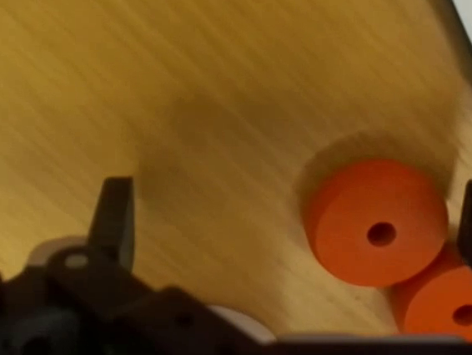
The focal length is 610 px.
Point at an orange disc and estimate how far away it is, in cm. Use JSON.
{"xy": [376, 215], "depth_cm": 15.9}
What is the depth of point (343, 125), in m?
0.160
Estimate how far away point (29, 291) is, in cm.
11.3
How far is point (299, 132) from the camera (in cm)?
16.1
